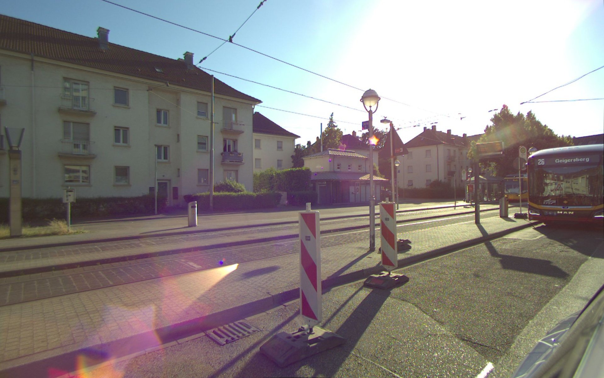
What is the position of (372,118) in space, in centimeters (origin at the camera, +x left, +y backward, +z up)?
(-180, -753, 154)

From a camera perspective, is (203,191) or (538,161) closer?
(538,161)

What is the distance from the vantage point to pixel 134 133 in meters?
24.2

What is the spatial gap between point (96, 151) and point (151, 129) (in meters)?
4.45

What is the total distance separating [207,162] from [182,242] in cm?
1982

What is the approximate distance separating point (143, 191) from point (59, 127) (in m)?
6.79

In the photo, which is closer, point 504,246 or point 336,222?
point 504,246

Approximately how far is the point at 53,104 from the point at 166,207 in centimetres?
1001

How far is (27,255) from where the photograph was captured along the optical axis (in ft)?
26.1

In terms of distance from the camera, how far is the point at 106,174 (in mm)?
22952

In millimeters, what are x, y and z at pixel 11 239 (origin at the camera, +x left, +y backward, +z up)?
(9128, -9949, -1658)

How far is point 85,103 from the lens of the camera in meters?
22.3

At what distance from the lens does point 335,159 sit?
118 feet

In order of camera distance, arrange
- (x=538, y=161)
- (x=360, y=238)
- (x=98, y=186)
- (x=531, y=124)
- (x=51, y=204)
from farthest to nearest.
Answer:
1. (x=531, y=124)
2. (x=98, y=186)
3. (x=51, y=204)
4. (x=538, y=161)
5. (x=360, y=238)

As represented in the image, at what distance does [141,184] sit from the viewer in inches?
964

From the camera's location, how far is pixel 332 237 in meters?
10.0

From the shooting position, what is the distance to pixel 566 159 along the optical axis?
12263 mm

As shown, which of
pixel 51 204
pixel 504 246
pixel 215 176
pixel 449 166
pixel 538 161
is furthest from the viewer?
pixel 449 166

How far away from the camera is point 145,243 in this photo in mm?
9772

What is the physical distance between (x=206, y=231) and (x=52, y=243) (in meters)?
4.83

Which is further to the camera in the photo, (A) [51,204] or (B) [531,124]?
(B) [531,124]

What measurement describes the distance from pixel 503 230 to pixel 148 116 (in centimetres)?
2523

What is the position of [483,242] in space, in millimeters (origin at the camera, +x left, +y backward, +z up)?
(-5238, -8803, -1552)
